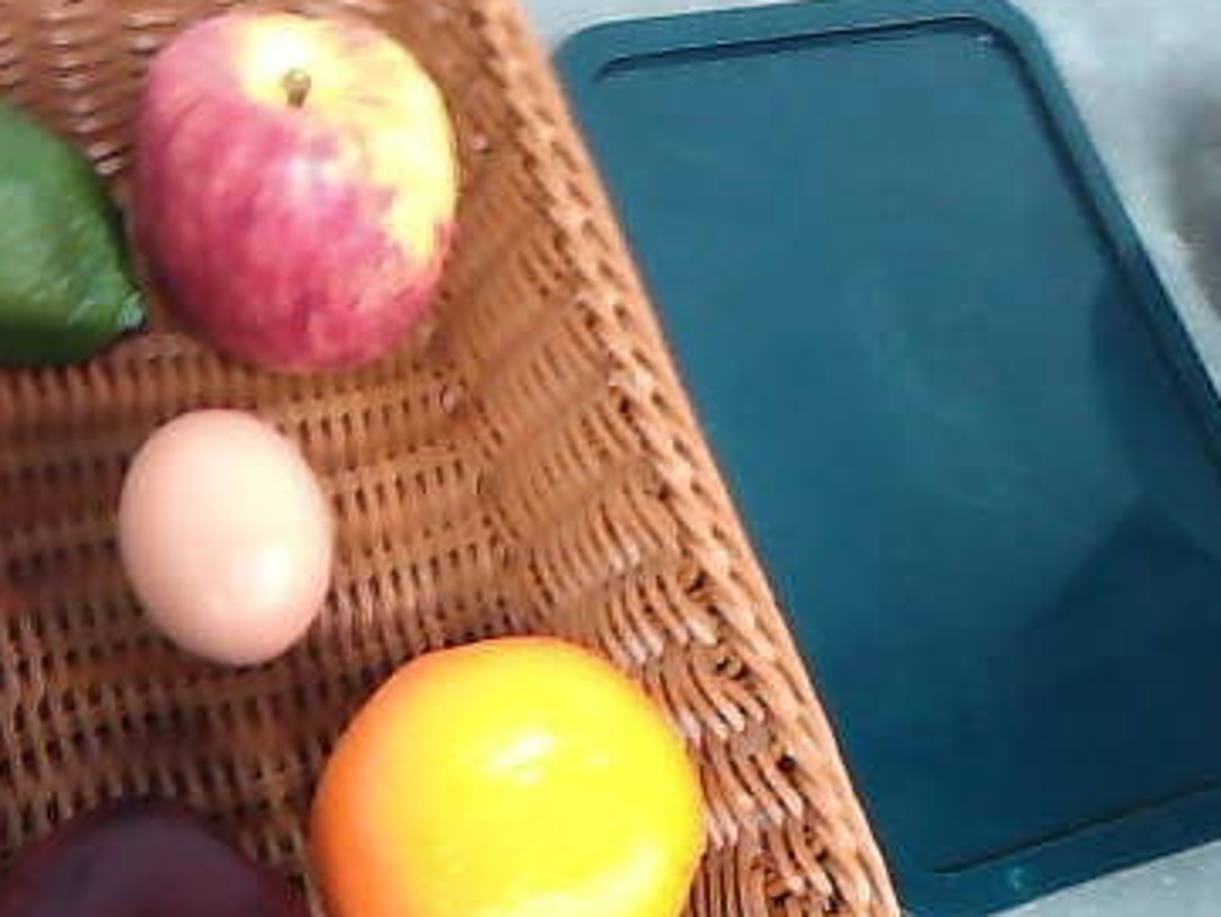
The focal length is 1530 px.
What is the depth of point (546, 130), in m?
0.357
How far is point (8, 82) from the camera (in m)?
0.365
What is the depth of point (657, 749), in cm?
29.9
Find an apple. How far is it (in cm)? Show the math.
Location: (295, 150)
Edge pixels: (295, 15), (295, 370)
Size in pixels = 370 - 15 = 355 px
Actual size ≈ 7.6 cm
Depth = focal length · actual size / size in pixels = 1530 · 7.6 / 355 = 32.8 cm
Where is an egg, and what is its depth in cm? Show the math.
Location: (228, 529)
Edge pixels: (226, 411), (226, 661)
Size in pixels = 661 - 411 = 250 px
Actual size ≈ 5.5 cm
Depth = focal length · actual size / size in pixels = 1530 · 5.5 / 250 = 33.7 cm
